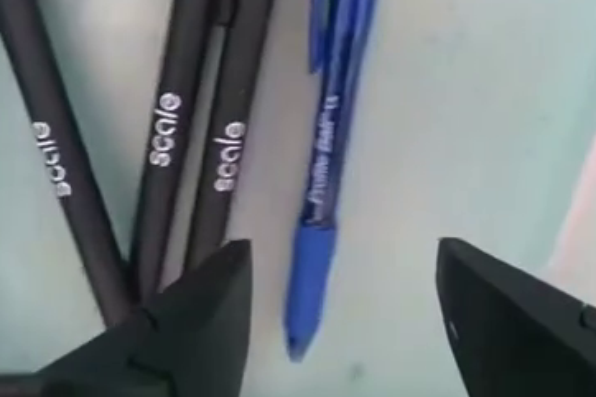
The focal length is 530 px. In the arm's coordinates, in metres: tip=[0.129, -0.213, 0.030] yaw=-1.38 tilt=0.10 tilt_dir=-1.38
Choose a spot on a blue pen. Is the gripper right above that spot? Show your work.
Blue pen: pixel (335, 86)
Going straight down, the gripper lands at: (324, 201)
Error right in the image ≈ 0.002 m
Error up in the image ≈ 0.030 m
Image right, in the arm's axes = (cos(yaw), sin(yaw)) = (cos(-1.38), sin(-1.38)) = (0.190, -0.982)
Image up, in the arm's axes = (-sin(yaw), cos(yaw)) = (0.982, 0.190)
Move = error right × image right + error up × image up = 0.002 × (0.190, -0.982) + 0.030 × (0.982, 0.190) = (0.030, 0.004) m
Goal = tip + move = (0.129, -0.213) + (0.030, 0.004) = (0.159, -0.209) m
Distance to move = √(0.030² + 0.004²) = 0.030 m
Lined up (within 0.02 m)? 0.030 ≥ 0.02, so no
